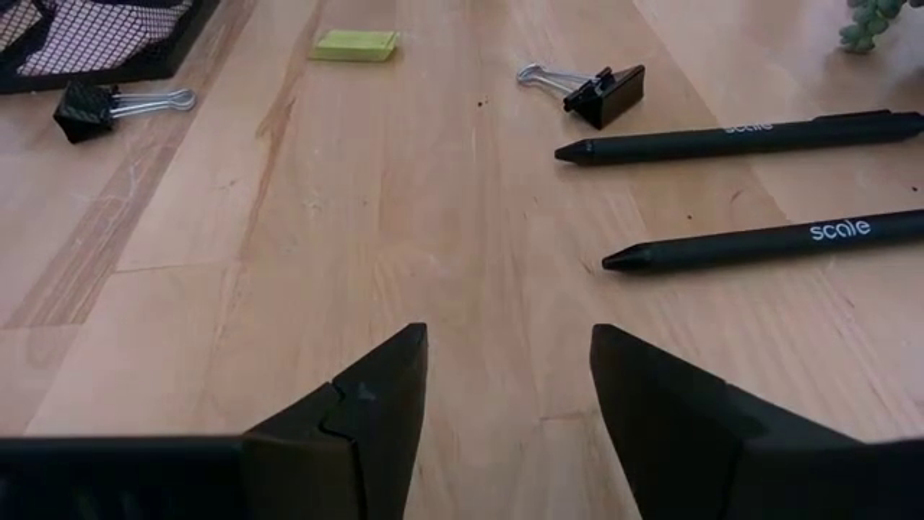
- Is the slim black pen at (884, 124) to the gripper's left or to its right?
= right
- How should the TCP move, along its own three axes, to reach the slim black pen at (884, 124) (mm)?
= 149 right; 43 up; 88 forward
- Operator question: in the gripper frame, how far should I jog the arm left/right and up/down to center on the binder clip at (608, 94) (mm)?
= 48 right; 53 up
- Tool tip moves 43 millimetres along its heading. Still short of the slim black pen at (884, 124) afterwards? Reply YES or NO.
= YES.
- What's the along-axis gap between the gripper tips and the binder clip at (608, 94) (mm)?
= 106
